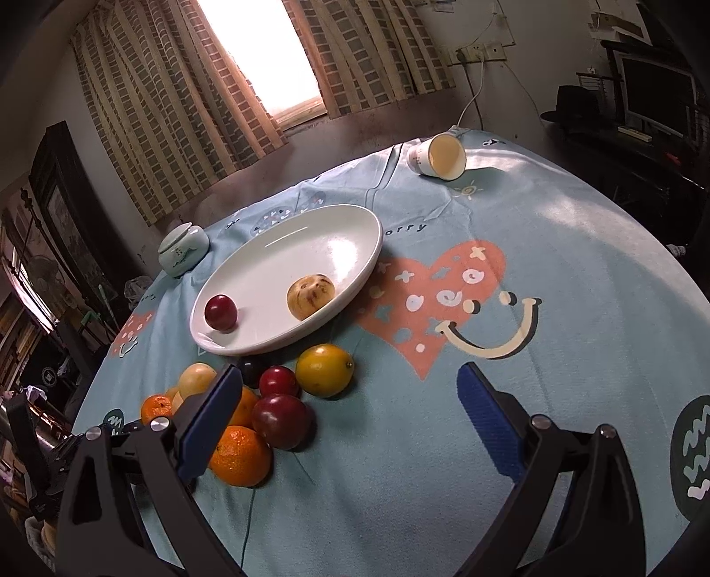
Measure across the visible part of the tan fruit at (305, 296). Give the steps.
Real span ~ 4.6 cm
Edge pixels: (288, 309), (330, 279)
Apparent span = sqrt((330 - 288)**2 + (309 - 279)**2) = 52 px
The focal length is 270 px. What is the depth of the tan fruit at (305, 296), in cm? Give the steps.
Depth = focal length * real span / apparent span = 270 * 4.6 / 52 = 23.9 cm
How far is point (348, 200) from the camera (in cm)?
42.7
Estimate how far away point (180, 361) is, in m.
0.297
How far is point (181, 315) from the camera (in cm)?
38.8
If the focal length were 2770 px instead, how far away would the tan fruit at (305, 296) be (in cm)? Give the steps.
Depth = focal length * real span / apparent span = 2770 * 4.6 / 52 = 245.0 cm
